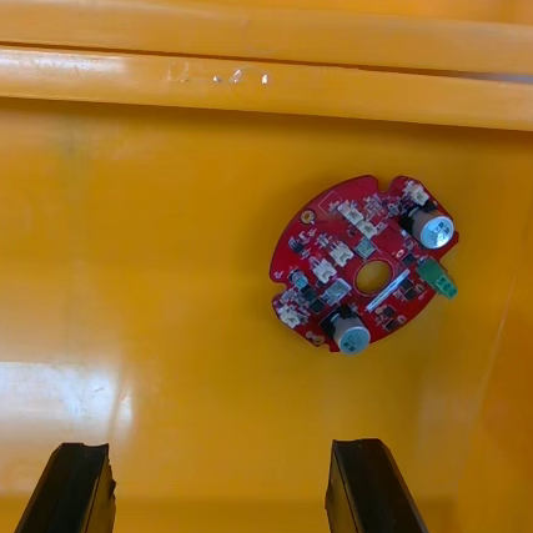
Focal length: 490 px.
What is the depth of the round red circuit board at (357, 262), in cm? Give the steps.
Actual size ≈ 9.1 cm
Edge pixels: (276, 313), (445, 209)
Apparent size = √((445 − 276)² + (313 − 209)²) = 198 px
Distance = focal length × actual size ÷ apparent size = 490 × 9.1 ÷ 198 = 22.5 cm
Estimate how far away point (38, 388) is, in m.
0.259
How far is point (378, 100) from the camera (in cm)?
15.6
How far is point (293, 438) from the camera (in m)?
0.277
